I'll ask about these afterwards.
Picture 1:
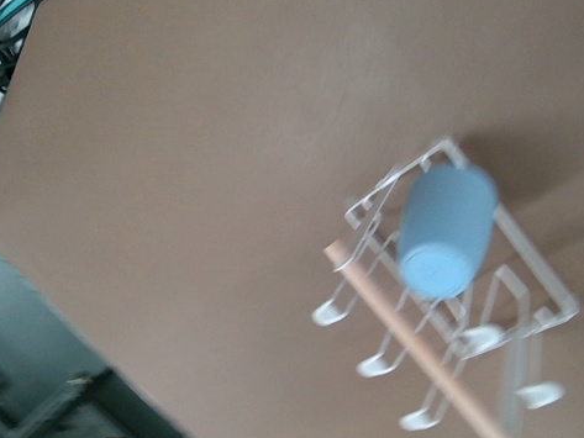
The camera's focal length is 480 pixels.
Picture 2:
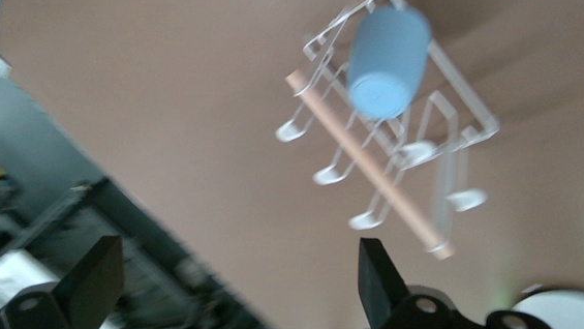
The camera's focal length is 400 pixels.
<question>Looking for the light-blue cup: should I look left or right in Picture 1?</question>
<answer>right</answer>
